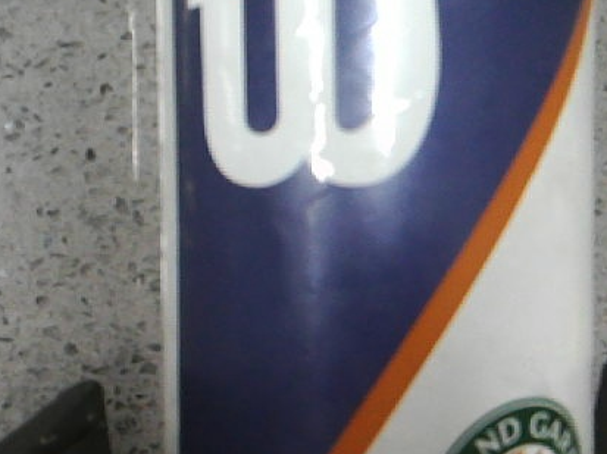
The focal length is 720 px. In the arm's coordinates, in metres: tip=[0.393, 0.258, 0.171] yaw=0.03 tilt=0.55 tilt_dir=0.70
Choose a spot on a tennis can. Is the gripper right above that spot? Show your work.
Tennis can: at (375, 53)
Spot straight below the gripper: (357, 427)
Offset right in the image ≈ -0.012 m, ignoring height (the point only appears right of the landing spot because of the viewpoint)
Offset up in the image ≈ 0.051 m
Image right, in the arm's axes = (cos(yaw), sin(yaw)) = (cos(0.03), sin(0.03)) = (1.000, 0.030)
Image up, in the arm's axes = (-sin(yaw), cos(yaw)) = (-0.030, 1.000)
Move = offset right * image right + offset up * image up = -0.012 * (1.000, 0.030) + 0.051 * (-0.030, 1.000) = (-0.014, 0.051) m
Goal = tip + move = (0.393, 0.258) + (-0.014, 0.051) = (0.379, 0.309) m
Distance to move = sqrt((-0.014)^2 + 0.051^2) = 0.053 m
Lined up (within 0.02 m)? 0.053 >= 0.02, so no
